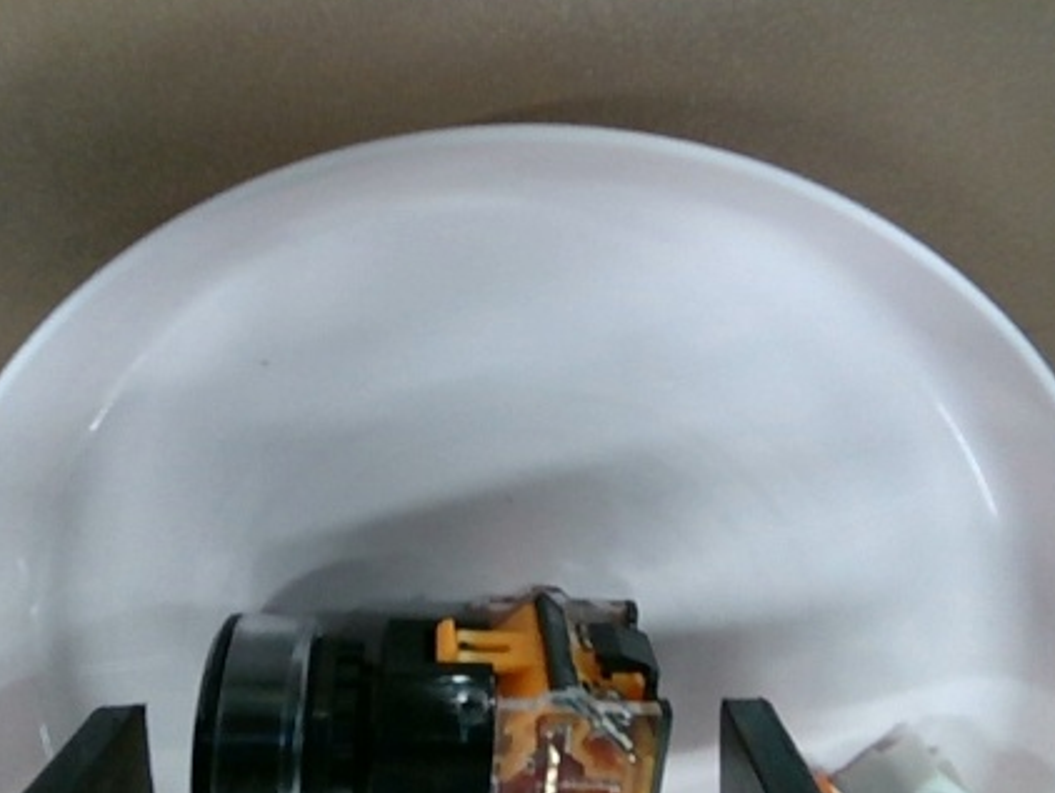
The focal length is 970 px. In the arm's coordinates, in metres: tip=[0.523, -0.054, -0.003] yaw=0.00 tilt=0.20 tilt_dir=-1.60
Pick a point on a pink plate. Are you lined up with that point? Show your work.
Pink plate: pixel (518, 391)
Spot straight below the gripper: (434, 719)
Offset right in the image ≈ 0.015 m
Offset up in the image ≈ 0.057 m
Image right, in the arm's axes = (cos(yaw), sin(yaw)) = (cos(0.00), sin(0.00)) = (1.000, 0.000)
Image up, in the arm's axes = (-sin(yaw), cos(yaw)) = (0.000, 1.000)
Move = offset right · image right + offset up · image up = 0.015 · (1.000, 0.000) + 0.057 · (0.000, 1.000) = (0.015, 0.057) m
New position = tip + move = (0.523, -0.054) + (0.015, 0.057) = (0.538, 0.003) m
Length of the move = √(0.015² + 0.057²) = 0.059 m
Lined up (within 0.02 m)? 0.059 ≥ 0.02, so no
